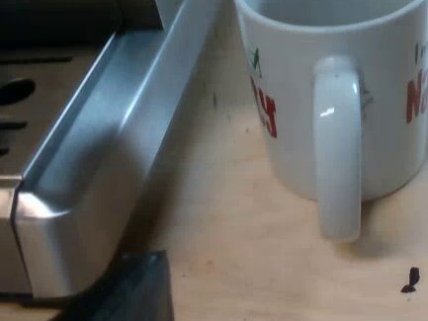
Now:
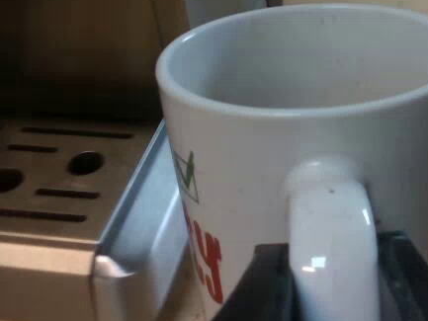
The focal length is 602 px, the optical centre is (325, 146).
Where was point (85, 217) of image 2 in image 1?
[7, 150]
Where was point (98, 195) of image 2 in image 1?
[25, 124]
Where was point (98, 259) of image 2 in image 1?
[20, 197]
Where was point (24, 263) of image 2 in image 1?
out of view
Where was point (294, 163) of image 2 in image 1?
moved
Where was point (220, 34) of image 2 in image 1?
moved
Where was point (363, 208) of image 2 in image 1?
moved
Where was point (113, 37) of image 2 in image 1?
out of view
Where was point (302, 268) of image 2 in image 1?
moved
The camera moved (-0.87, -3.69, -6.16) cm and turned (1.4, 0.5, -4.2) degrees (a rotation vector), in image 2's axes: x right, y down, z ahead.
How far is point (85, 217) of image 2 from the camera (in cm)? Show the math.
Match in image 1: (7, 150)
Lens distortion: small
With the camera's turn undone = (7, 150) rotated by (-1.4, -0.5, 4.2) degrees = (0, 141)
Disparity in x = 0 - 85 = -85 px
Pixels from centre = 0 - 325 = -325 px
Depth = (focal length * move right - pixels from centre * move ahead) / disparity = (602 * (-0.87) - (-325) * (-6.16)) / (-85) = (-523.74 - 2002) / (-85) = -2525.74 / (-85) = 29.7 cm
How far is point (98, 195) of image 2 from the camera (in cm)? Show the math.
Match in image 1: (25, 124)
Lens distortion: small
With the camera's turn undone = (25, 124) rotated by (-1.4, -0.5, 4.2) degrees = (21, 116)
Disparity in y = 116 - 195 = -79 px
Pixels from centre = 116 - 146 = -30 px
Depth = (focal length * move down - pixels from centre * move ahead) / disparity = (602 * (-3.69) - (-30) * (-6.16)) / (-79) = (-2221.38 - 184.8) / (-79) = -2406.18 / (-79) = 30.5 cm
